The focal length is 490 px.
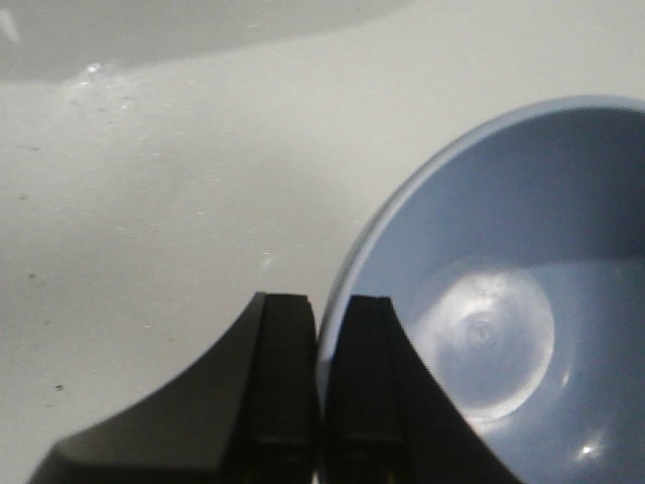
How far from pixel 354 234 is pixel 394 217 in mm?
136

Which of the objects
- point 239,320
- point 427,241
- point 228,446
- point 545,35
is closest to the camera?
point 228,446

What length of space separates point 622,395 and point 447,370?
0.185 ft

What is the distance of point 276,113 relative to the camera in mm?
266

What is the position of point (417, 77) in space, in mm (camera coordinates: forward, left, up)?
(289, -55, 83)

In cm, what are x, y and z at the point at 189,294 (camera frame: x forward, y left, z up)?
(24.2, 6.5, -3.7)

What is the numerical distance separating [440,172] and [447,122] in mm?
170

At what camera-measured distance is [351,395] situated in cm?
8.1

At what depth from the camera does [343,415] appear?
0.252 ft

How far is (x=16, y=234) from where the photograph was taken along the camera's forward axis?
230 mm

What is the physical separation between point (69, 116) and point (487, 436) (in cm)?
22.8

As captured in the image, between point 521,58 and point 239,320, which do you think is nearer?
point 239,320

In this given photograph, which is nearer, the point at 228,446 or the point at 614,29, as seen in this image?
the point at 228,446

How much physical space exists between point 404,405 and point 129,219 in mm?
197

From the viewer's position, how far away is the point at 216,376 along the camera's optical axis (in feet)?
0.268

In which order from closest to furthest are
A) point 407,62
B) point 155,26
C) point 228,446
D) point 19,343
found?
point 228,446 → point 19,343 → point 155,26 → point 407,62

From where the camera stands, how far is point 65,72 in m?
0.245

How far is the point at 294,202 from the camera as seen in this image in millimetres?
261

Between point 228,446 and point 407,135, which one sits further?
point 407,135

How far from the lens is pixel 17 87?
0.785ft

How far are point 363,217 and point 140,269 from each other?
0.382 ft

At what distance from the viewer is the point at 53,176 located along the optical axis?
237 millimetres

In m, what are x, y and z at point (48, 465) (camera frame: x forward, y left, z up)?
(0.059, 0.032, -0.029)
